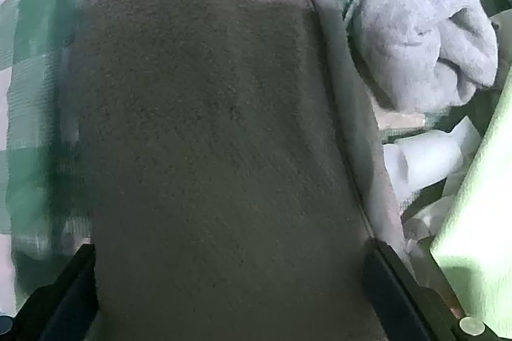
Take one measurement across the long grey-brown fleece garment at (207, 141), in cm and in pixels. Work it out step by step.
Physical span: about 8.3 cm
Opposite edges: (82, 158), (374, 120)
Span in the image = sqrt((374 - 82)^2 + (158 - 120)^2) = 294 px
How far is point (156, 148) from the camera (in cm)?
9.0
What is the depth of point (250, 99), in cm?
9.4
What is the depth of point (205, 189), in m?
0.091
